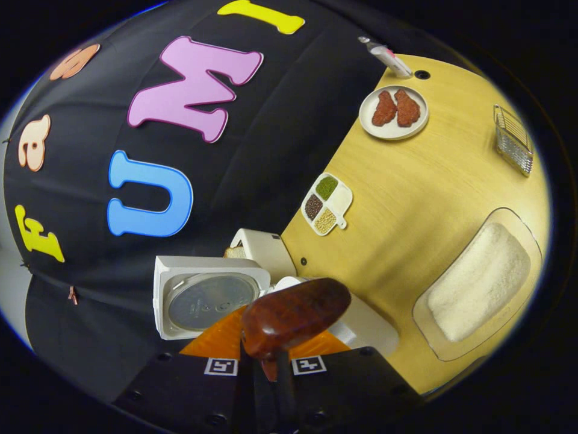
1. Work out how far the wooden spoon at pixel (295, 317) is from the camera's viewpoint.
3.0 in
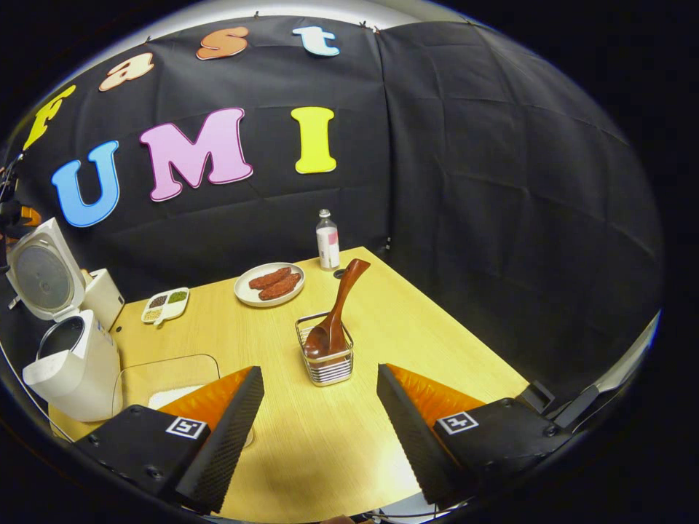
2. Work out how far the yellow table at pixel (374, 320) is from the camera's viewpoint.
19.1 in
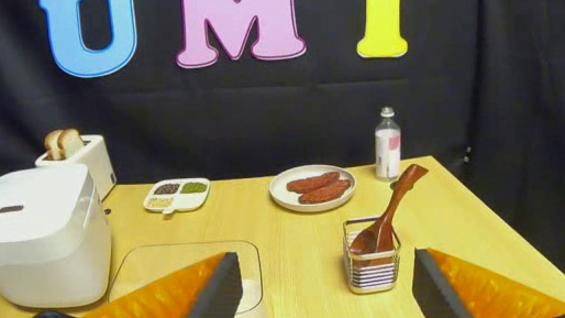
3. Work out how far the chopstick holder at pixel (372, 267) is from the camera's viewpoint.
18.4 in
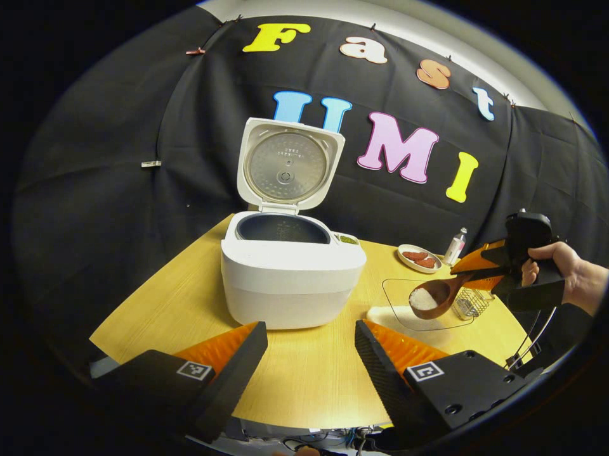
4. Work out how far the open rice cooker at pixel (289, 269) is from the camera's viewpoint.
10.2 in
